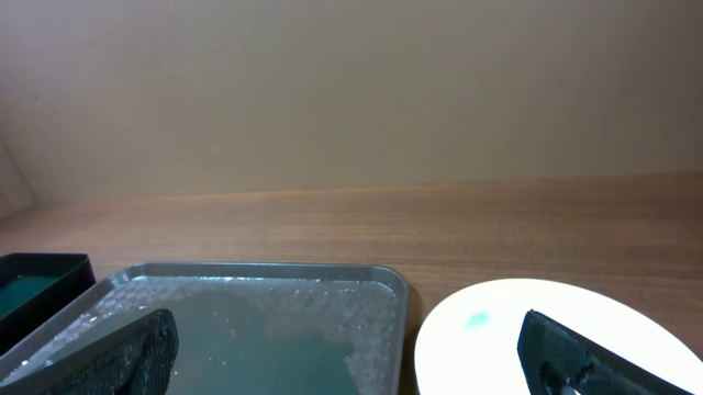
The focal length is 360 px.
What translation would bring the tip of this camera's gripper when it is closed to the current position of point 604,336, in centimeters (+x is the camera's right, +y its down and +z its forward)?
(20.2, 7.6, 18.3)

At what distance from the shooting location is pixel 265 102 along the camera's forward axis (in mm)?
619

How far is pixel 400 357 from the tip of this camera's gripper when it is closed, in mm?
227

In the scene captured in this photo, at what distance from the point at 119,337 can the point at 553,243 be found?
446mm

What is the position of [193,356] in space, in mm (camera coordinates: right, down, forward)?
(-148, 154, 340)

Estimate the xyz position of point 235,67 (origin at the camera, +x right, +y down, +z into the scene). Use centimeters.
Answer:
(-19.1, -21.8, 60.2)

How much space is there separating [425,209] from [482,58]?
0.758ft

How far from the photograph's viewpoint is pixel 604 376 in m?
0.064

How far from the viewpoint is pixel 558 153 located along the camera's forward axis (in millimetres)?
539

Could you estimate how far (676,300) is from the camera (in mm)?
313

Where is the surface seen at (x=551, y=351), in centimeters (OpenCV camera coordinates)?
(4.6, 3.5, 8.0)

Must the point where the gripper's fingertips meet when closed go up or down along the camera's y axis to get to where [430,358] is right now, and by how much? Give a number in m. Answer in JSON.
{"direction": "down", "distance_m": 0.090}

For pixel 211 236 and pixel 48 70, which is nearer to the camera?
pixel 211 236

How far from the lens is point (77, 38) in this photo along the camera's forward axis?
651 millimetres

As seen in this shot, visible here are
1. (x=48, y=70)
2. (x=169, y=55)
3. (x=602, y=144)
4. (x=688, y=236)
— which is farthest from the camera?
(x=48, y=70)

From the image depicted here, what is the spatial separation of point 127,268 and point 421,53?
515 mm

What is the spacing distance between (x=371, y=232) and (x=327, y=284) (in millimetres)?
121

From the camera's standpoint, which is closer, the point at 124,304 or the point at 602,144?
the point at 124,304

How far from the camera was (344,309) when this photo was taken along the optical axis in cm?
36.5

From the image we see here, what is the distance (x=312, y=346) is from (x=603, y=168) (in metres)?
0.501

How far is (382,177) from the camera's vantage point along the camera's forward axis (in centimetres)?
63.0

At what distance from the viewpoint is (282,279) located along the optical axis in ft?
1.406

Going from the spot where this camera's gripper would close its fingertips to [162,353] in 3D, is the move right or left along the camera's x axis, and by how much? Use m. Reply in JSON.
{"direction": "left", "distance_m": 0.046}

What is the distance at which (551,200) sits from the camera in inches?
19.74

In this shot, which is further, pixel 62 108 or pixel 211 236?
pixel 62 108

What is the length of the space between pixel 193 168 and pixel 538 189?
63.1 centimetres

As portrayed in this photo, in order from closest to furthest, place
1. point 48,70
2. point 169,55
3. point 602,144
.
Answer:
point 602,144 < point 169,55 < point 48,70
